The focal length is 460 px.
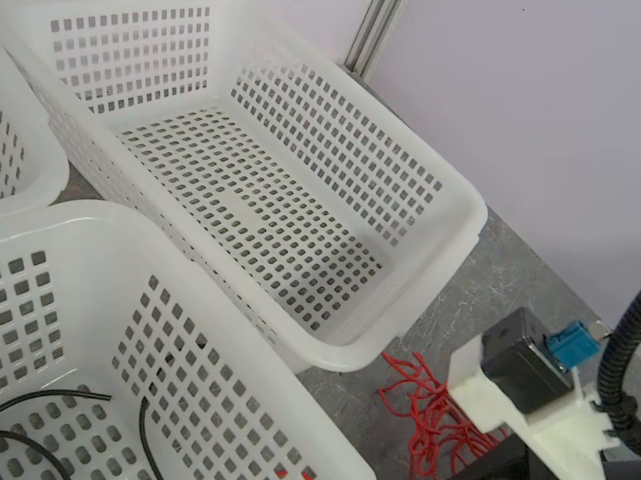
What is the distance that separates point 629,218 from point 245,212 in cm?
48.7

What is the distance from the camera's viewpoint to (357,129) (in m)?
0.458

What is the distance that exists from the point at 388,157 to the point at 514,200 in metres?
0.313

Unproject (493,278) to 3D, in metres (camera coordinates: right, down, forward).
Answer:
(0.203, 0.042, 0.535)

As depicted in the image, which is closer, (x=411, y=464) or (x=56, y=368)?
(x=56, y=368)

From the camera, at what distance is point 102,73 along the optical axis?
15.98 inches

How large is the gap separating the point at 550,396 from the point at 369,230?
293 millimetres

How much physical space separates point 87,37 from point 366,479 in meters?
0.377

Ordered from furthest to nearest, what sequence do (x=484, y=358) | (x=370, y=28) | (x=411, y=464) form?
(x=370, y=28), (x=411, y=464), (x=484, y=358)

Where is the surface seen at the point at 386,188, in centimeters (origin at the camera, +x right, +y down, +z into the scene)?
(6.6, -4.7, 45.8)

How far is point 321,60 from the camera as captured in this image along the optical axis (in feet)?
1.514

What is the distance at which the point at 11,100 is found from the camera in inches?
10.72

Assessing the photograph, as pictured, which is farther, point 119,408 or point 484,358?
point 119,408

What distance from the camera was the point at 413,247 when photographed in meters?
0.450

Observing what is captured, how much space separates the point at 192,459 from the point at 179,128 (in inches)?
12.32

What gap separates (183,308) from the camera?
239 mm

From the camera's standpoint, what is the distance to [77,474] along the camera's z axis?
0.252 m

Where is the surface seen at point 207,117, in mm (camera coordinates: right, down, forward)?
(-122, -124, 502)

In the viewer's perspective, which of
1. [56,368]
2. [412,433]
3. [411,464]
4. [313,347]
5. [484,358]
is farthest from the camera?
[412,433]

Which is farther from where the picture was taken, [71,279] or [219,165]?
[219,165]

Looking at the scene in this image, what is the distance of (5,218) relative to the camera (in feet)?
0.725

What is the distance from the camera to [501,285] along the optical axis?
0.530m

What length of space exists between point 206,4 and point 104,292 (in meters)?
0.317
